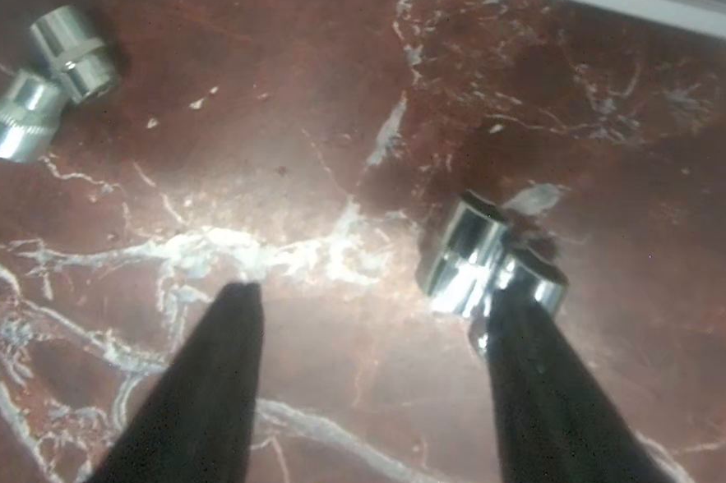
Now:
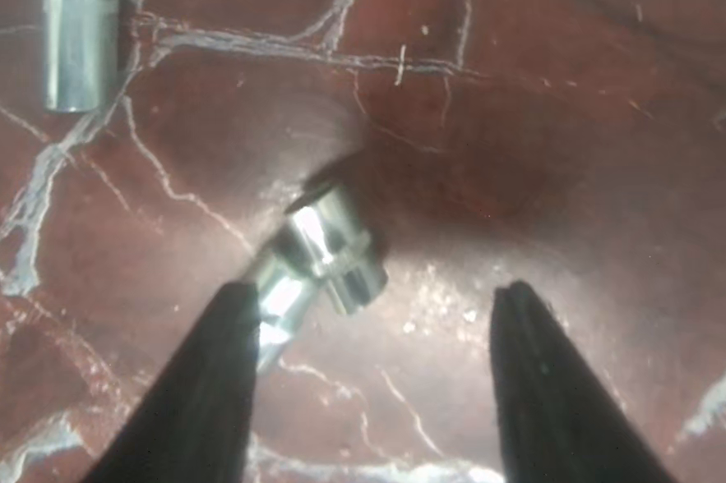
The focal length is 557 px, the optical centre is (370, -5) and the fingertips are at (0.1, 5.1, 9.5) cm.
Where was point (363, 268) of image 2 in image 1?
[90, 63]
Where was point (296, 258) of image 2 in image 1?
[41, 67]
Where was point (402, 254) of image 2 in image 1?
[140, 63]
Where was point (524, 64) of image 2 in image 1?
out of view
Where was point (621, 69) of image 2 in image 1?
out of view
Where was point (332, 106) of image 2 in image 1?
out of view
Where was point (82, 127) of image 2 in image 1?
out of view
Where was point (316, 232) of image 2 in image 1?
[40, 35]
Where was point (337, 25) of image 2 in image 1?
out of view
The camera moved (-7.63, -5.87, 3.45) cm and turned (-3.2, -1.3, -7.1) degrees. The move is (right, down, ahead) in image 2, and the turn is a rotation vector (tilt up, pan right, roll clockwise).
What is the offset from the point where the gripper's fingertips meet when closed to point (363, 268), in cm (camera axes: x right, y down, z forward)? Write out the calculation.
Same point in image 1: (90, 63)
Lens distortion: small
Without the rotation = (90, 63) rotated by (3.2, 1.3, 7.1) degrees = (102, -3)
Shift in y = -3 - 268 = -271 px
Pixels from centre = -3 - (-5) = 2 px
Depth = (focal length · move down - pixels from centre · move ahead) / shift = (557 · (-5.87) - 2 · 3.45) / (-271) = (-3269.59 - 6.9) / (-271) = -3276.49 / (-271) = 12.1 cm
Right of the camera ≈ -0.1 cm
Down from the camera ≈ 5.5 cm
Offset = (right, down, depth) - fingertips = (-0.1, 5.5, 12.1) - (0.1, 5.1, 9.5) = (-0.2, 0.4, 2.6) cm
Between the fingers? no
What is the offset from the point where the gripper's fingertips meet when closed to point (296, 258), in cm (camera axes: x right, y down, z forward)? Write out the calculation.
Same point in image 1: (41, 67)
Lens distortion: small
Without the rotation = (41, 67) rotated by (3.2, 1.3, 7.1) degrees = (55, -5)
Shift in y = -5 - 258 = -263 px
Pixels from centre = -5 - (-5) = 0 px
Depth = (focal length · move down - pixels from centre · move ahead) / shift = (557 · (-5.87) - 0 · 3.45) / (-263) = (-3269.59 - 0) / (-263) = -3269.59 / (-263) = 12.4 cm
Right of the camera ≈ -1.7 cm
Down from the camera ≈ 5.5 cm
Offset = (right, down, depth) - fingertips = (-1.7, 5.5, 12.4) - (0.1, 5.1, 9.5) = (-1.8, 0.4, 2.9) cm
Between the fingers? no
